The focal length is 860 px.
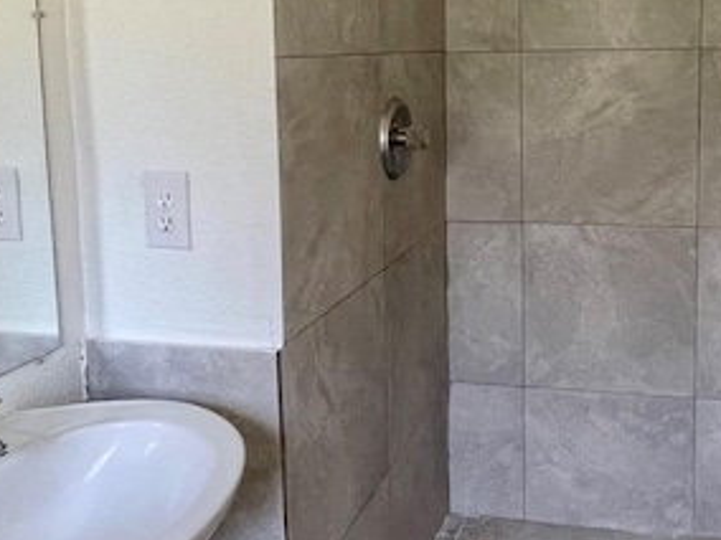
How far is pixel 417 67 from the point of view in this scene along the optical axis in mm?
1987

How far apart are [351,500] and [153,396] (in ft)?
1.54

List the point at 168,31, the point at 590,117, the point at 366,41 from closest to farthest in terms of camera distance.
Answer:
the point at 168,31 → the point at 366,41 → the point at 590,117

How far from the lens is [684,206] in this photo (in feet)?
6.81

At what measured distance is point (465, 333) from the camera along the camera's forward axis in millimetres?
2348

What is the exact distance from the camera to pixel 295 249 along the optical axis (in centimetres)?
145

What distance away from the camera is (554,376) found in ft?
7.52

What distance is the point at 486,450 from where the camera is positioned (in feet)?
7.88

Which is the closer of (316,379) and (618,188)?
(316,379)

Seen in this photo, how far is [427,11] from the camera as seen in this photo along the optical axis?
204 centimetres

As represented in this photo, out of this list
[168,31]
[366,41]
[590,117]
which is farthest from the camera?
[590,117]

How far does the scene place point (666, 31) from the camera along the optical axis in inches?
78.5

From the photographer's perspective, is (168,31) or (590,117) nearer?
(168,31)

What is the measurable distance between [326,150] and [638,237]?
0.98m

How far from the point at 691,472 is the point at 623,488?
0.19m

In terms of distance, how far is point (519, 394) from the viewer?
91.9 inches

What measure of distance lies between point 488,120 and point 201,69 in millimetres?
1009

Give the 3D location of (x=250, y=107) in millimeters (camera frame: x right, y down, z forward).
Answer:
(-167, -256, 1363)

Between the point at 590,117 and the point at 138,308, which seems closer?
the point at 138,308

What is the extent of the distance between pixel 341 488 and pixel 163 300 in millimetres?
509

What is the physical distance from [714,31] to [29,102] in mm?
1506

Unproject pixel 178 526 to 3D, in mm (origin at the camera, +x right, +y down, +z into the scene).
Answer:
(-204, 294, 1086)

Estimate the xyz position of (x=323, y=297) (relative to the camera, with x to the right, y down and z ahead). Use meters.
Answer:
(-0.06, 0.05, 1.57)
